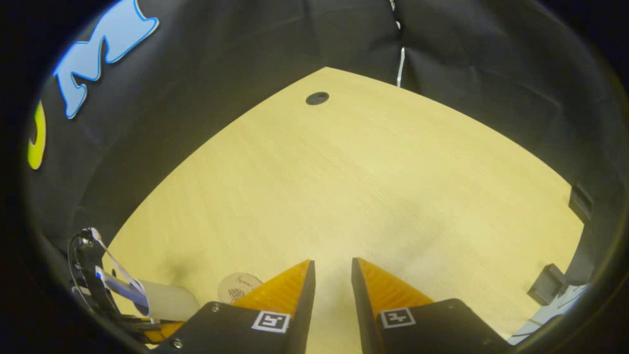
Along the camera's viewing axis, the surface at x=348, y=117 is 40 centimetres out.
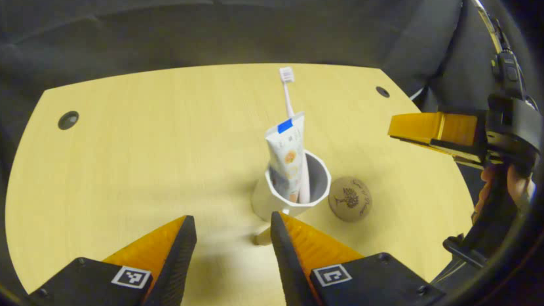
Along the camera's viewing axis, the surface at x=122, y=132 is 32 centimetres out.
